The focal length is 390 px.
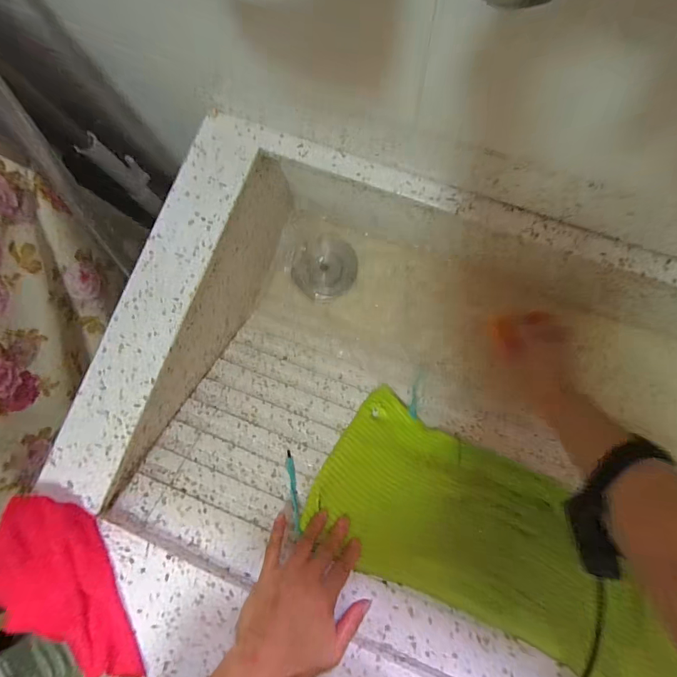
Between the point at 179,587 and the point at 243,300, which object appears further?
the point at 243,300

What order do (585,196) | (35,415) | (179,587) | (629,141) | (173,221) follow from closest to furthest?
1. (629,141)
2. (585,196)
3. (179,587)
4. (173,221)
5. (35,415)

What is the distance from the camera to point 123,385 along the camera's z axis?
414 mm

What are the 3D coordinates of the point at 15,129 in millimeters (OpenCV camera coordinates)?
(-318, -205, 381)

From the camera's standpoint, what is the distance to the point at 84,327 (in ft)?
1.781

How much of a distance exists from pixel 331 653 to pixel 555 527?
0.279m

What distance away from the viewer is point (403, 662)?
0.370m

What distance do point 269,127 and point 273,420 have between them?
1.157 ft

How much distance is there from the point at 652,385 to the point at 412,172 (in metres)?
0.457

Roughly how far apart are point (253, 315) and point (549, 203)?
41.5 centimetres

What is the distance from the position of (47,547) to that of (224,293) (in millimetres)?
319

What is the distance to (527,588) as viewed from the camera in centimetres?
41.7

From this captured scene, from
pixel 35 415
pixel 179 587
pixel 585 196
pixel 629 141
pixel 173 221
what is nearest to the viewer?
pixel 629 141

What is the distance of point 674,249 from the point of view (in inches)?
14.61

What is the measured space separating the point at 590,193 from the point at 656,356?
0.333 meters

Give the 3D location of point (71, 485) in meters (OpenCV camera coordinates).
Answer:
(-0.278, 0.153, 0.403)

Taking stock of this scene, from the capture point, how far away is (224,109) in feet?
1.432

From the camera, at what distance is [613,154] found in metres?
0.294

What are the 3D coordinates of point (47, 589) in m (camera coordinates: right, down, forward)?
(-0.281, 0.242, 0.373)

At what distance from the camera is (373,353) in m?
0.578

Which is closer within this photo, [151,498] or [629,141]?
[629,141]

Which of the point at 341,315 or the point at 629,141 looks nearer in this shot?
the point at 629,141

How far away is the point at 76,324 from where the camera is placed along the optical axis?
533mm
